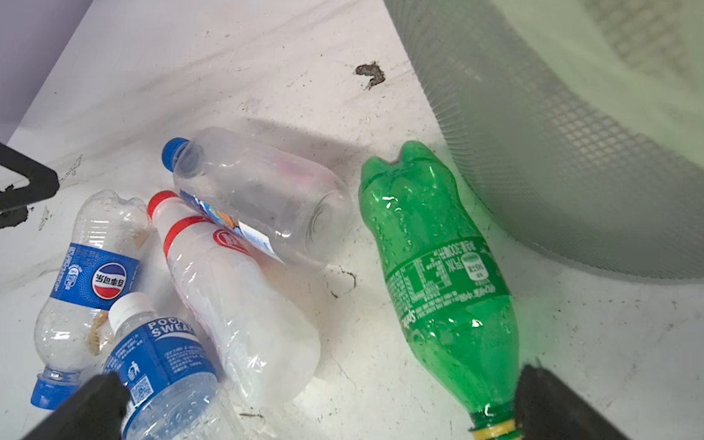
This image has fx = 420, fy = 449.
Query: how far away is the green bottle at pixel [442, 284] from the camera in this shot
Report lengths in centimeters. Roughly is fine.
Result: 22 cm
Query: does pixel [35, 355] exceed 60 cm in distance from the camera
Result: nope
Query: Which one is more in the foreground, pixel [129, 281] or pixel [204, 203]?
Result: pixel [204, 203]
